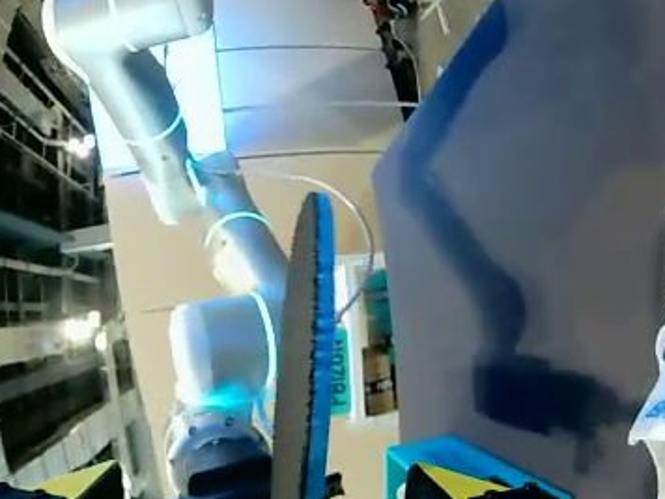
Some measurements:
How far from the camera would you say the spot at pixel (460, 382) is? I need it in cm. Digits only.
66.4
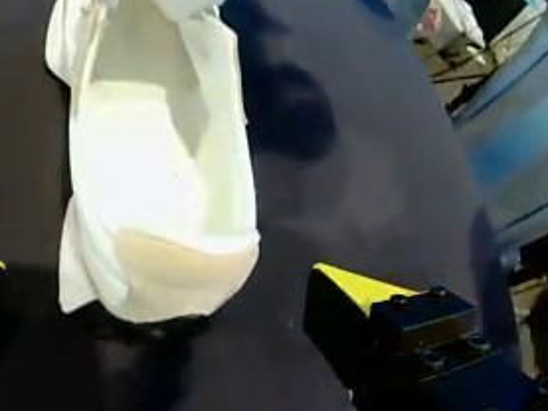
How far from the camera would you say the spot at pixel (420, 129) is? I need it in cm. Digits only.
43.4
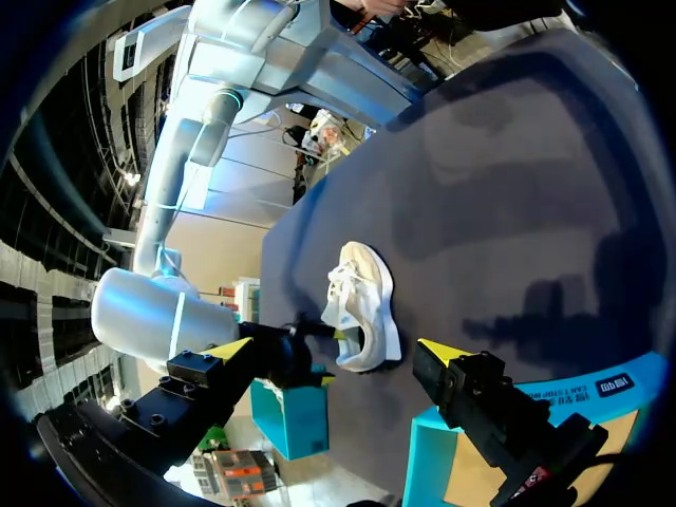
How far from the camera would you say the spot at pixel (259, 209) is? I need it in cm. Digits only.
244.5
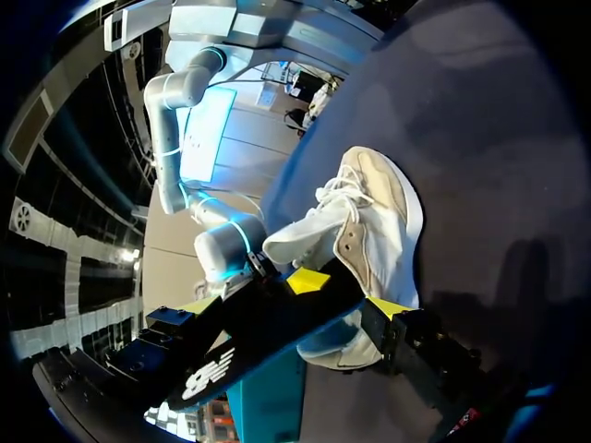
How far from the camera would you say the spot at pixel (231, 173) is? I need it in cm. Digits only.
224.5
